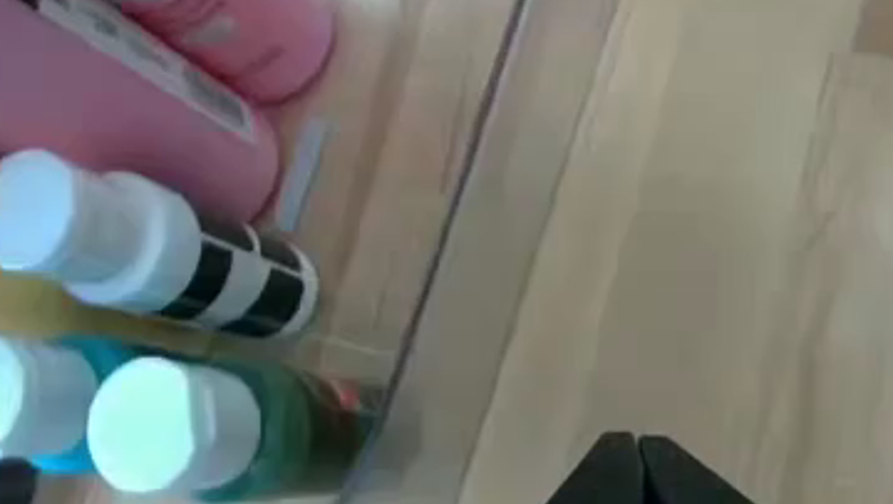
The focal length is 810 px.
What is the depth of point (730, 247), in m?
0.24
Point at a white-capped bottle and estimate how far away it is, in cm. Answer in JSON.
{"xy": [102, 232], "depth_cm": 18.2}
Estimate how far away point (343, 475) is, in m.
0.21
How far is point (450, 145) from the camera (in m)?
0.27
